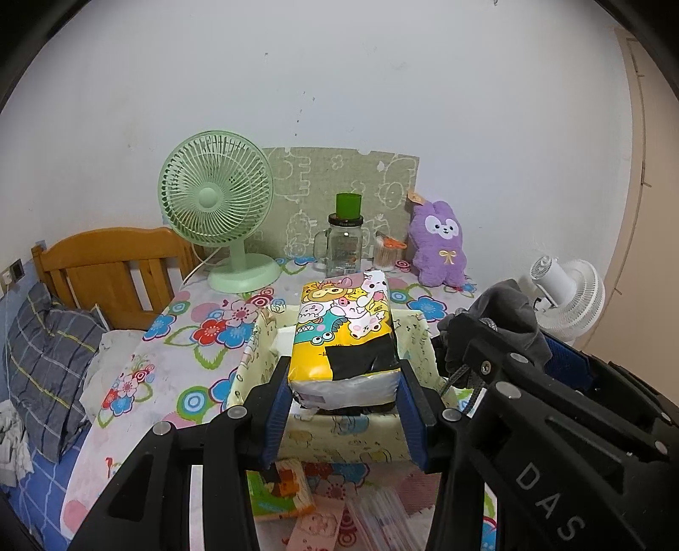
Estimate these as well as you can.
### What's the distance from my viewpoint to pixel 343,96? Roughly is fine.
roughly 48 centimetres

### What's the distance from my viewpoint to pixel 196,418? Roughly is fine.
roughly 26 centimetres

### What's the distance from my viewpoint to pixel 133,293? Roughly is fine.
roughly 67 centimetres

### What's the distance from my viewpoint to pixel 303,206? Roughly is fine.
roughly 61 centimetres

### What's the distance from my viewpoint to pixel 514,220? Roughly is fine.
roughly 66 centimetres

